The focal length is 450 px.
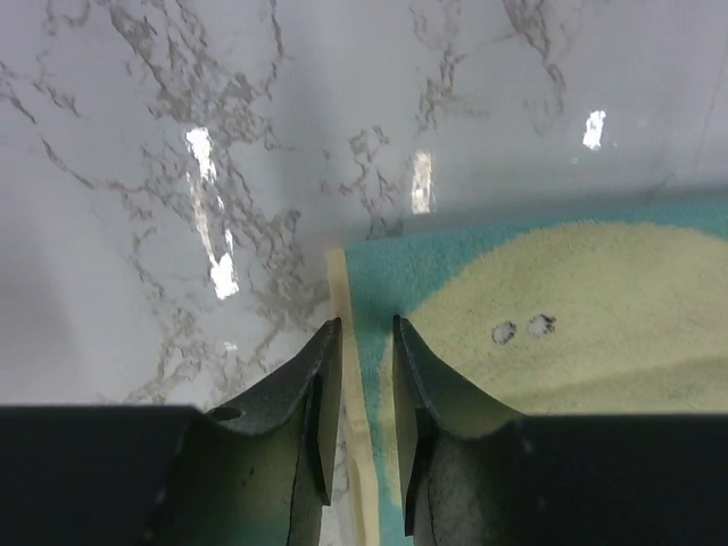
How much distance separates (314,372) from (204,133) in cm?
8.2

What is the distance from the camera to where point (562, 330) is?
169 mm

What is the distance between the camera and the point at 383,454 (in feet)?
0.602

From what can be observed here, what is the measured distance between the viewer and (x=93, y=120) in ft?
0.417

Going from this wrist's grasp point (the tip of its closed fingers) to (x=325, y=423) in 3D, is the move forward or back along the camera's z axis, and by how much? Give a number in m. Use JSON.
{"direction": "back", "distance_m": 0.039}

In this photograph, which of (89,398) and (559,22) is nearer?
(559,22)

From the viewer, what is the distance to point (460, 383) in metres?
0.091

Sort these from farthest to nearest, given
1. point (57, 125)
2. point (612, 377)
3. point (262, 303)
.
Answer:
point (612, 377) > point (262, 303) > point (57, 125)

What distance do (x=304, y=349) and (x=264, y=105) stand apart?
0.240ft

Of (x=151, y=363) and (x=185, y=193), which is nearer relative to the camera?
(x=185, y=193)

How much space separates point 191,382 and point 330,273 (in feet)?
0.223

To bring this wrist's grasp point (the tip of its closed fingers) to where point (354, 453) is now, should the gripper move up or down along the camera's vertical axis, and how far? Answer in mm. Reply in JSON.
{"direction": "down", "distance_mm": 55}

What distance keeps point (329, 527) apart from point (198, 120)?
18.5cm

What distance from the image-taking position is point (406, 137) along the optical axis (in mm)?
141

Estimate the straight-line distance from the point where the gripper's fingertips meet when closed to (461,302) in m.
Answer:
0.037

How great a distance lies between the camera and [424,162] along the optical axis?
14.5 cm

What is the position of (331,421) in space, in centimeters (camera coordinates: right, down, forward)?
(-1.1, 4.1, 12.4)

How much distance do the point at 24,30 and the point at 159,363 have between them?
10.8 cm

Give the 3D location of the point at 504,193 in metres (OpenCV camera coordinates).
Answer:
(0.046, -0.028, 0.154)

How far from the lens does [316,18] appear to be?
0.125m

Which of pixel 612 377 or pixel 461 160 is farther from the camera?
pixel 612 377

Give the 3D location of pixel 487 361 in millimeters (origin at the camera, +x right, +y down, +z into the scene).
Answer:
(44, 33, 170)

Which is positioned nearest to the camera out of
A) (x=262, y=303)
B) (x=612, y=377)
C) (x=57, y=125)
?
(x=57, y=125)

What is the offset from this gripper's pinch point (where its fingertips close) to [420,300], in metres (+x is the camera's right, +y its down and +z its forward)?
(0.019, -0.009, 0.010)

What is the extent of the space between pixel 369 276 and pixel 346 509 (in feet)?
0.393

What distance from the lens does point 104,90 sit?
124mm

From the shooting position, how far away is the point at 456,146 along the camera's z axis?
5.70 inches
